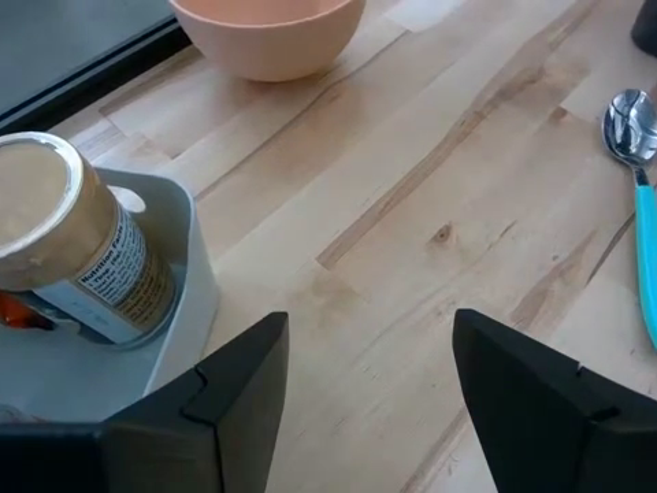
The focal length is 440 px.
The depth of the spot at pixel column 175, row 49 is 38 cm.
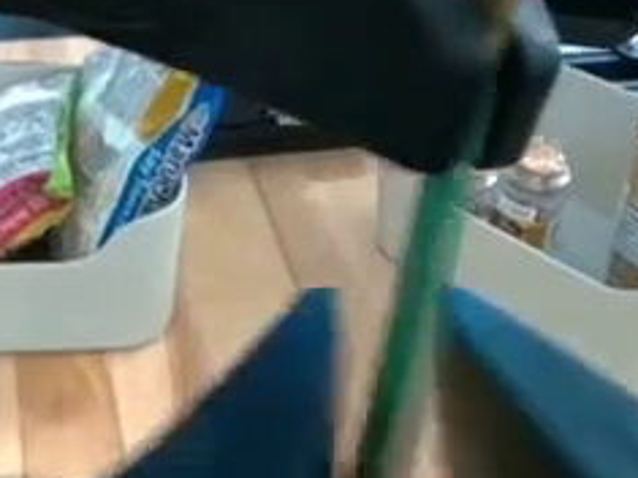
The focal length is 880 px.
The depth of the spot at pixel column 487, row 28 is 7 cm.
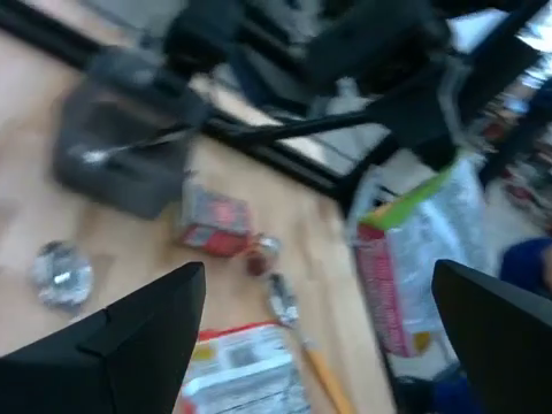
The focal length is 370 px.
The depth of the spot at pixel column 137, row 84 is 50 cm.
